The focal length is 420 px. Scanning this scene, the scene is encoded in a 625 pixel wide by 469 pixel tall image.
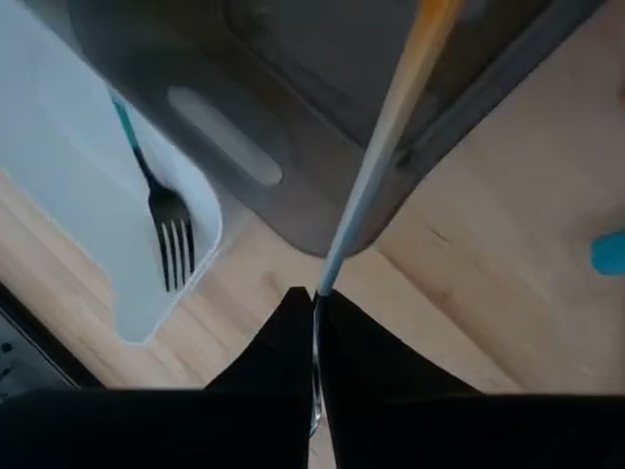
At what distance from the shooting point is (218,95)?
0.589ft

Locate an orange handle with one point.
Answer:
(399, 90)

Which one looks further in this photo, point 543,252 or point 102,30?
point 543,252

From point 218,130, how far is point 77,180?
0.174 metres

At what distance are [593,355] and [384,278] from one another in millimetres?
100

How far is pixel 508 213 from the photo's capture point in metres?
0.191

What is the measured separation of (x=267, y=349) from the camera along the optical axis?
0.231ft

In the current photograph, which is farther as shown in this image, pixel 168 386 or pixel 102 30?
pixel 168 386

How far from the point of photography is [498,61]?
0.167 meters

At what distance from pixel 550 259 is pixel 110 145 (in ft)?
0.855

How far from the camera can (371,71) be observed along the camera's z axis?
7.35 inches

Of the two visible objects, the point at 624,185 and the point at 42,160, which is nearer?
the point at 624,185

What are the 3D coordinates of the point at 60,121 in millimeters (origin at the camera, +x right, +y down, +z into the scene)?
(-175, -78, 279)

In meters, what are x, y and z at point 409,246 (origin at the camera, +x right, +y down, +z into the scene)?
(0.049, 0.006, 0.217)

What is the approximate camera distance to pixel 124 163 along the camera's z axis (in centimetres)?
27.2

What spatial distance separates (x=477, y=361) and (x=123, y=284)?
0.215 m

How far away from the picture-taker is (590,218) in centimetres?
17.9

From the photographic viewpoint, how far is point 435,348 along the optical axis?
23.6cm
